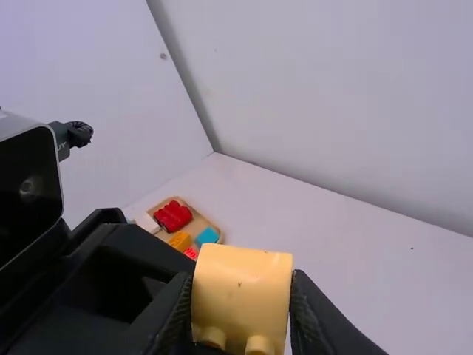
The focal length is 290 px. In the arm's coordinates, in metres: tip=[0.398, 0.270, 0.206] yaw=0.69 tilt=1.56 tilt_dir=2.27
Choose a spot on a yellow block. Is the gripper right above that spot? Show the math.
Yellow block: pixel (181, 240)
Going straight down, the gripper lands at: (239, 287)
Gap right in the image ≈ -0.186 m
Gap up in the image ≈ 0.348 m
Image right, in the arm's axes = (cos(yaw), sin(yaw)) = (cos(0.69), sin(0.69)) = (0.771, 0.637)
Image up, in the arm's axes = (-sin(yaw), cos(yaw)) = (-0.637, 0.771)
Move = gap right × image right + gap up × image up = -0.186 × (0.771, 0.637) + 0.348 × (-0.637, 0.771) = (-0.365, 0.150) m
Goal = tip + move = (0.398, 0.270) + (-0.365, 0.150) = (0.033, 0.420) m
Length of the move = √((-0.365)² + 0.150²) = 0.395 m
Lined up (within 0.02 m)? 0.395 ≥ 0.02, so no
